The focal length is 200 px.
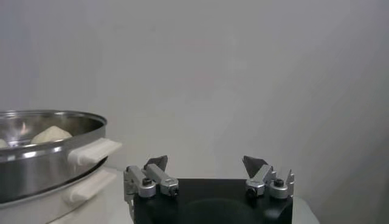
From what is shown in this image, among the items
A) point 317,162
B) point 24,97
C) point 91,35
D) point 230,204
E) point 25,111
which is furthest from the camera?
point 24,97

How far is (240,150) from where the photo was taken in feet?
1.958

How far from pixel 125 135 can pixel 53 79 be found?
321 millimetres

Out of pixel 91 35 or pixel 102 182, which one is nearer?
pixel 102 182

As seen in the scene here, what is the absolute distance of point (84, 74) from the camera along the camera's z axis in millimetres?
661

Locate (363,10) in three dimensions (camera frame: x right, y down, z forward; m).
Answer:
(0.406, -0.250, 0.483)

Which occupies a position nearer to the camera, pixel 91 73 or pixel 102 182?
pixel 102 182

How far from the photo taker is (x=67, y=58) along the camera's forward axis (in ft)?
2.176

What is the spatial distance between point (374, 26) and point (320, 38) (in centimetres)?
11.9

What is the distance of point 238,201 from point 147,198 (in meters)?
0.064

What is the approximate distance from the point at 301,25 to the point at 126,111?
568 mm

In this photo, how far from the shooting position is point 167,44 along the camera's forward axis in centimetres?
59.6

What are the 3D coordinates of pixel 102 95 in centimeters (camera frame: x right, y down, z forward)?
(-31.1, -5.8, 65.9)

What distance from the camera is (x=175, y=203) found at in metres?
0.137

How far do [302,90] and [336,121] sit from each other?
12.5 cm

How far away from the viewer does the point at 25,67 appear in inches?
27.45

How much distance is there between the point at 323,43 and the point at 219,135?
368 mm

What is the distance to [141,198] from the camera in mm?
141

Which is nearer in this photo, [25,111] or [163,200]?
[163,200]

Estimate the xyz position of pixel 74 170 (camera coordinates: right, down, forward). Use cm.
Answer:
(-19.7, 9.3, 31.7)

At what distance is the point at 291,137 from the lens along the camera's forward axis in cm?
56.2

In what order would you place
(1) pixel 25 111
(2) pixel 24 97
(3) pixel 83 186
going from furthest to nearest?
1. (2) pixel 24 97
2. (1) pixel 25 111
3. (3) pixel 83 186

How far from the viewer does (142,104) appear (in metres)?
0.638
